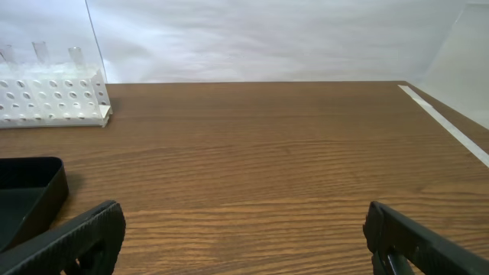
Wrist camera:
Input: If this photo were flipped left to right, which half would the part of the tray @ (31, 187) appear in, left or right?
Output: right
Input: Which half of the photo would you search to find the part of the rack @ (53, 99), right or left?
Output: left
